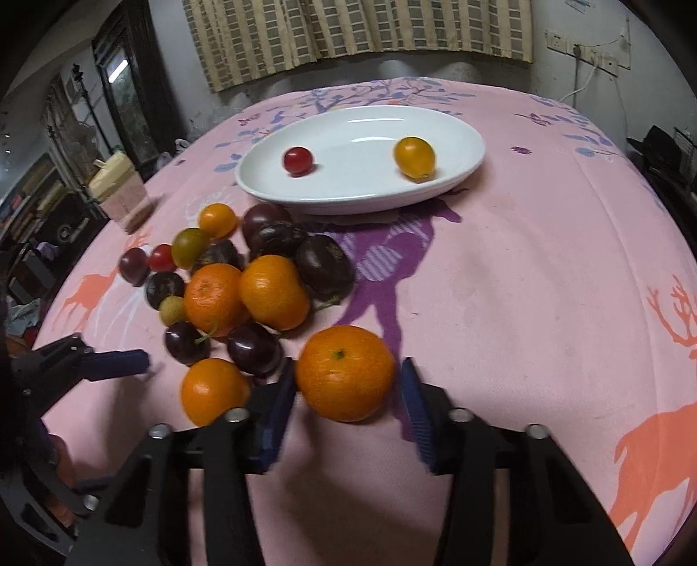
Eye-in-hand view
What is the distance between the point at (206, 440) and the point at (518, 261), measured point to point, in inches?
7.3 inches

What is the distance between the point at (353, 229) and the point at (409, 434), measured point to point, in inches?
5.6 inches

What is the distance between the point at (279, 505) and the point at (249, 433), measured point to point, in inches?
2.3 inches

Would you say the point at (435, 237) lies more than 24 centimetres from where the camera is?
nope

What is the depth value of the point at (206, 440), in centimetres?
6.1 centimetres

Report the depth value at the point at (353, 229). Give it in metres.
0.193 metres

